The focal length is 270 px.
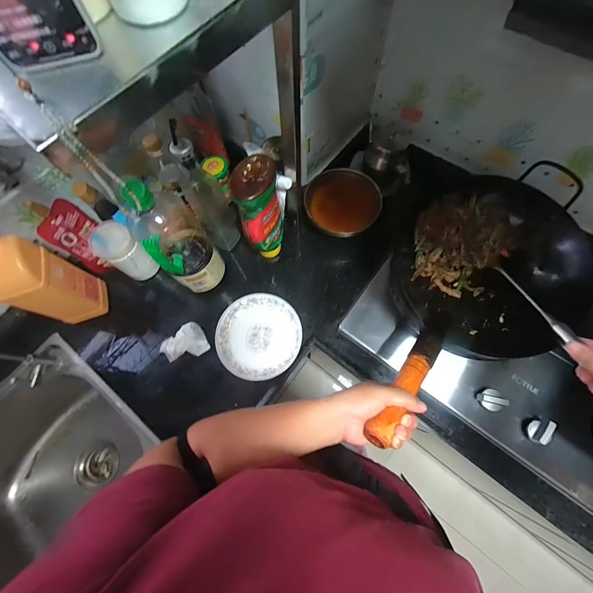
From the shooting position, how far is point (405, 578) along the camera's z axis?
0.196 meters

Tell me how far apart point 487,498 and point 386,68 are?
1545 millimetres

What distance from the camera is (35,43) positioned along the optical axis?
20.6 cm

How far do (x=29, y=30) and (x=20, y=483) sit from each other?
94.6 centimetres

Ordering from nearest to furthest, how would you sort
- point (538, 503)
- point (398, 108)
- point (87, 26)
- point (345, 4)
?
point (87, 26) → point (345, 4) → point (538, 503) → point (398, 108)

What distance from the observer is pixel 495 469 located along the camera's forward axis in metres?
0.499

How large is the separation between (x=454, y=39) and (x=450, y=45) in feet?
0.034

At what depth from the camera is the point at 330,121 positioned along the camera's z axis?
58.5cm

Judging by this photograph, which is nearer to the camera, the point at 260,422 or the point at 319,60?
the point at 260,422

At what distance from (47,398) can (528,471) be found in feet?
3.345

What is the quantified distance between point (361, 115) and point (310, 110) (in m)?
0.232

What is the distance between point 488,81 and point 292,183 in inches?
16.77

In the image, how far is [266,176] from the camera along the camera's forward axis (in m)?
0.432

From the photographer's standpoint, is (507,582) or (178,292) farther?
(507,582)

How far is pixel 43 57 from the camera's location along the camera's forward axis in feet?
0.702

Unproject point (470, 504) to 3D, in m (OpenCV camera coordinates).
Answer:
(0.723, 0.863, 1.138)

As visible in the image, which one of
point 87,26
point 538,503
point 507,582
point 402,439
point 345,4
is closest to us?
point 87,26

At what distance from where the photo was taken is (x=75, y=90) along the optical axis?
21.5cm

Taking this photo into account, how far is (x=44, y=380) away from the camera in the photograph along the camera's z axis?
23.63 inches

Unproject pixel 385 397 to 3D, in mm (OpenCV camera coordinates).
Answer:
(111, 125, 338)

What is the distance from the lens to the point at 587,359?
346 millimetres

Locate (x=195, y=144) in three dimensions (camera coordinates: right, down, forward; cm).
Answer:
(-22.6, -34.0, 61.1)

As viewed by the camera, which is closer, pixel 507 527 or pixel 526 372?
pixel 526 372
